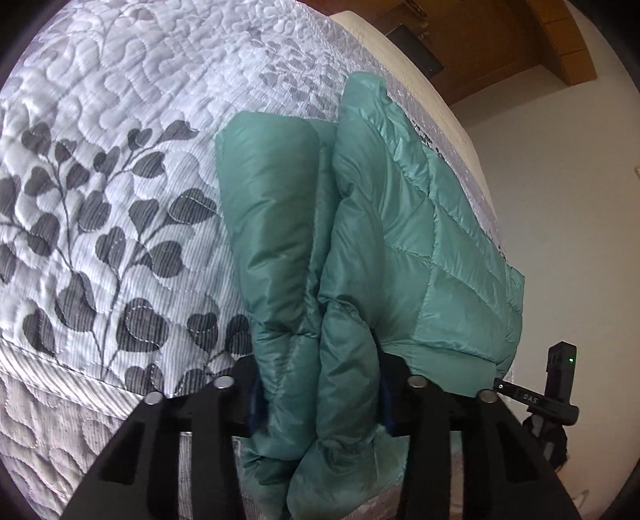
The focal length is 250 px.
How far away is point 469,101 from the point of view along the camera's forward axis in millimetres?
1751

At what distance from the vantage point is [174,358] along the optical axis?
0.093 m

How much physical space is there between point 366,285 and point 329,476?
0.084 m

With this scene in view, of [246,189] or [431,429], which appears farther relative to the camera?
[246,189]

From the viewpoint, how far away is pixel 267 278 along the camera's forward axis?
9.2 centimetres

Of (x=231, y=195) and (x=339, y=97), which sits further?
(x=339, y=97)

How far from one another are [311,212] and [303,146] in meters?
0.036

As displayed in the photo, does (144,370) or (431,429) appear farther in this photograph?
(144,370)

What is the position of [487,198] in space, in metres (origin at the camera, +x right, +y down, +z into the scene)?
(0.665, -0.296, 0.776)

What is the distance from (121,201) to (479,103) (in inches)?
111.71

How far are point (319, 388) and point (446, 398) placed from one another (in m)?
0.047

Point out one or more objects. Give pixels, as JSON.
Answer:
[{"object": "white wall", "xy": [560, 199]}, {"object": "teal puffer jacket", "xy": [400, 223]}]

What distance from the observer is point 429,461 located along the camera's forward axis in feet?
0.141

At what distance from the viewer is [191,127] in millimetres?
122

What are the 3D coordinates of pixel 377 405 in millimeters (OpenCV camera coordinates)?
(22, 52, 84)

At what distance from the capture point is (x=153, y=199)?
10.2 cm

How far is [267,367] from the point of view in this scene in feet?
0.280

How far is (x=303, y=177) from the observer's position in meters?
0.108
